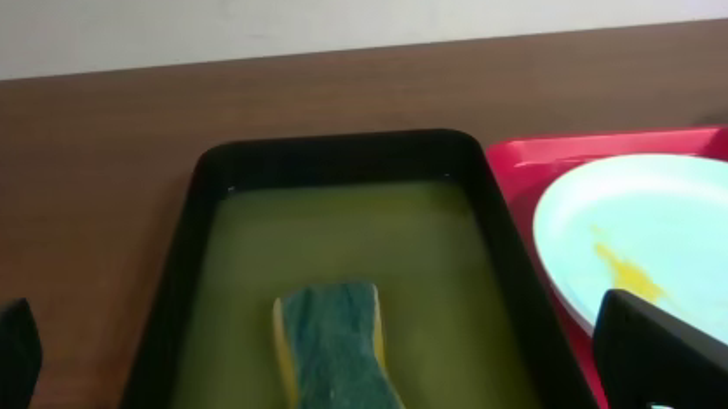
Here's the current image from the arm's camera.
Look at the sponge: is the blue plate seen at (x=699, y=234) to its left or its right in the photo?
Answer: right
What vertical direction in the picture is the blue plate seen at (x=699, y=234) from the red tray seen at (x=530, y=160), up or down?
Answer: down
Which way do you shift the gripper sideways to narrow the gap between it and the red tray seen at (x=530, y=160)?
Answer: right
